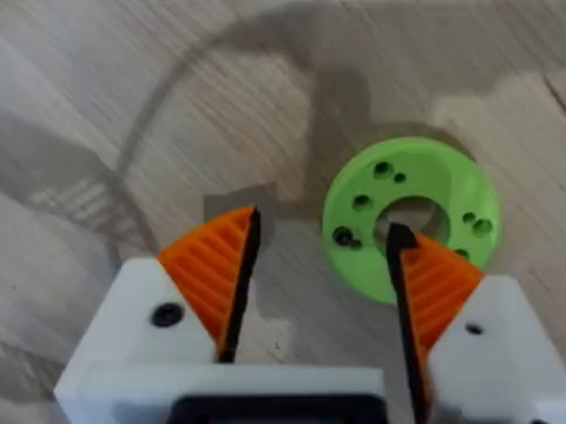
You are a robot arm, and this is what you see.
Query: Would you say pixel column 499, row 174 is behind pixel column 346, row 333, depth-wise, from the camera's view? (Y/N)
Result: N
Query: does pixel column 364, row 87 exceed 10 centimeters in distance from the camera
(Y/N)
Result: Y
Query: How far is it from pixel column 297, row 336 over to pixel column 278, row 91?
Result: My estimate is 14.3 centimeters.
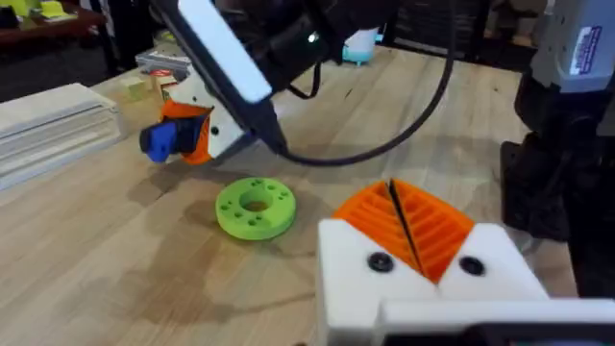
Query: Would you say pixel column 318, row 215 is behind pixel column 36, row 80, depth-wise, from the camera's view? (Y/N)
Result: N
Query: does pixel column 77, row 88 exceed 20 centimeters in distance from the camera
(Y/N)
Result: Y
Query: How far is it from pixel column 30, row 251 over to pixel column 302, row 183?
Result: My estimate is 29.5 centimeters.
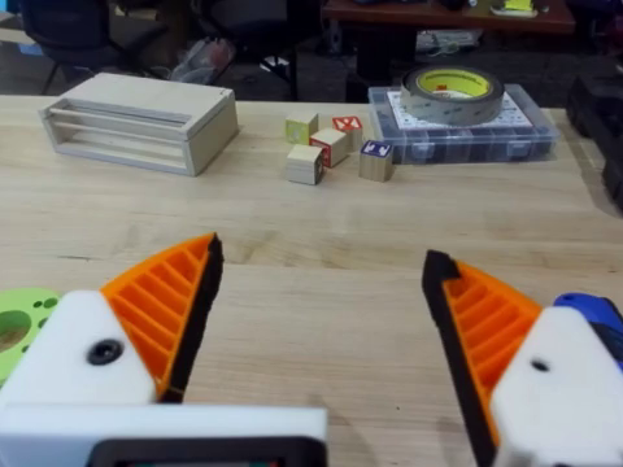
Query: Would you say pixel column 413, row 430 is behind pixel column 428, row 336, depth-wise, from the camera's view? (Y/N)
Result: N
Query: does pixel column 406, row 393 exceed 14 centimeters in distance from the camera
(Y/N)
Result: Y
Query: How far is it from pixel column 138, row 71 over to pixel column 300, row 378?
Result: My estimate is 214.4 centimeters.
